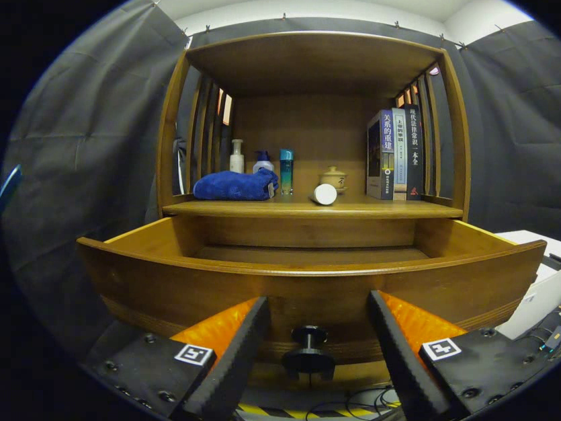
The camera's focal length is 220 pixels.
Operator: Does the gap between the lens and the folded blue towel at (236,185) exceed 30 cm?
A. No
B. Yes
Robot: B.
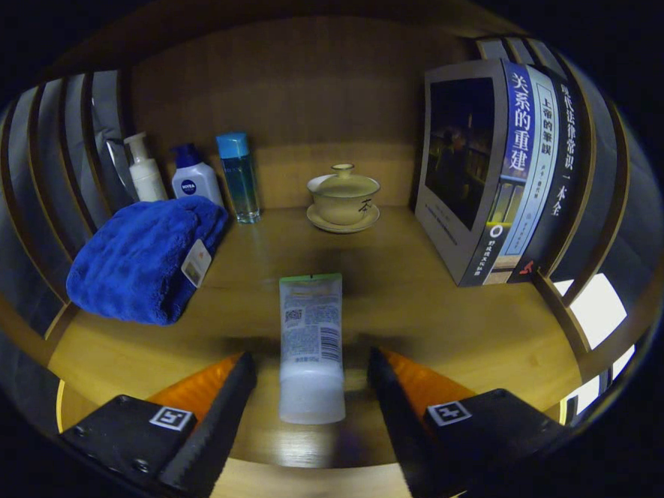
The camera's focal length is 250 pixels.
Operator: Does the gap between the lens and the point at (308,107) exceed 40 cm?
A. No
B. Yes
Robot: A.
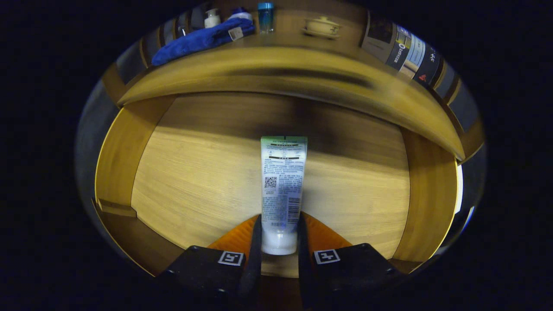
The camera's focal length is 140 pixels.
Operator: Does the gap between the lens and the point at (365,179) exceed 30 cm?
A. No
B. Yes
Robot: A.
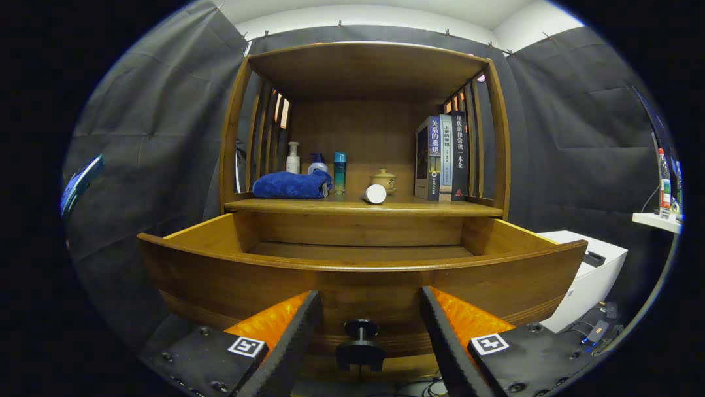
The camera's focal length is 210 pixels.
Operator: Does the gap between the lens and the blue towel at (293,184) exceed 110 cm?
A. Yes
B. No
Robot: B.
